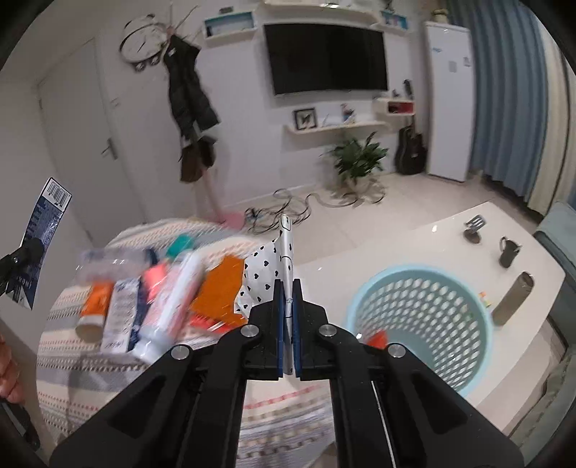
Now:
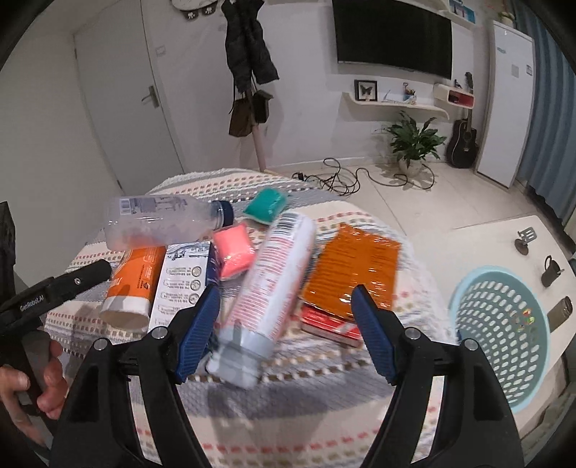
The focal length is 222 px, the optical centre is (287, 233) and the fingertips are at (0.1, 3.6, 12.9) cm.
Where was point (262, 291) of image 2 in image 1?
[159, 304]
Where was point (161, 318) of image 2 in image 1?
[111, 328]
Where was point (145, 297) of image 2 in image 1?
[102, 314]
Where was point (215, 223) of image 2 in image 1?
[147, 264]
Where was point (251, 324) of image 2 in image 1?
[154, 324]
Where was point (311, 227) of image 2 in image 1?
[197, 261]
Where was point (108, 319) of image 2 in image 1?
[81, 332]
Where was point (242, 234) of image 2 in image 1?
[161, 270]
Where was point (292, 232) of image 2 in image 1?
[181, 266]
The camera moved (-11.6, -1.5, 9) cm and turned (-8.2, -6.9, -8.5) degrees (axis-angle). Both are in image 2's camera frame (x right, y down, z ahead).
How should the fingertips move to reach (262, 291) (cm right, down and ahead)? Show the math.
Same point in image 1: (159, 304)
Lens distortion: too large to triangulate
Estimated depth ≈ 17.0 cm
Right of the camera = (x − centre x) × depth ÷ focal length = (262 − 287) × 17.0 ÷ 222 = -1.9 cm
Down from the camera = (y − centre y) × depth ÷ focal length = (291 − 233) × 17.0 ÷ 222 = 4.4 cm
From the fingertips = (right, down, depth) − fingertips = (-1.9, 4.4, 17.0) − (0.1, 3.6, 12.9) = (-2.0, 0.8, 4.1) cm
Would the fingertips close on that exact spot? no
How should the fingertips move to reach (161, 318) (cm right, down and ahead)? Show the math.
Same point in image 1: (111, 328)
Lens distortion: too large to triangulate
Estimated depth ≈ 16.2 cm
Right of the camera ≈ -11.1 cm
Down from the camera ≈ 7.4 cm
From the fingertips = (right, down, depth) − fingertips = (-11.1, 7.4, 16.2) − (0.1, 3.6, 12.9) = (-11.2, 3.8, 3.3) cm
Would the fingertips close on that exact spot? no
